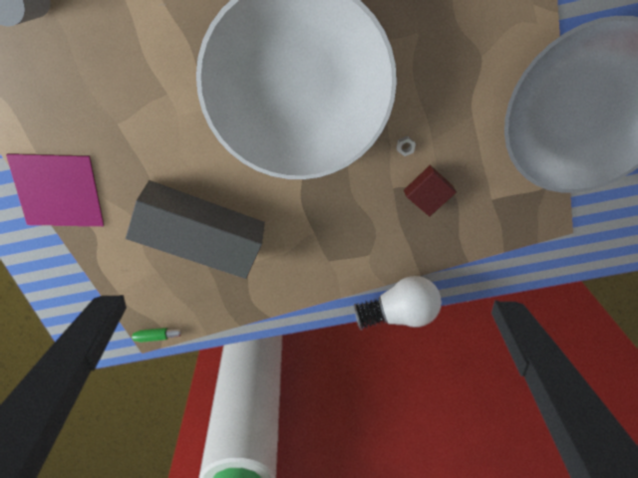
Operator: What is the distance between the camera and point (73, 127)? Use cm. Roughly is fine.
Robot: Approximately 38 cm.
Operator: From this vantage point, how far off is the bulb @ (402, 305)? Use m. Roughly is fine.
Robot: I'd say 0.43 m.
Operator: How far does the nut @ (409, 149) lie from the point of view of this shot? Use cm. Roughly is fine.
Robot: Estimated at 39 cm.
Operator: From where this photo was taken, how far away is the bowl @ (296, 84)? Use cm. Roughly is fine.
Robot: Maybe 36 cm.
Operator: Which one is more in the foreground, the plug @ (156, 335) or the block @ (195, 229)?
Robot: That would be the block.
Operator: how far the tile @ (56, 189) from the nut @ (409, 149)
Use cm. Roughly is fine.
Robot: About 29 cm apart.
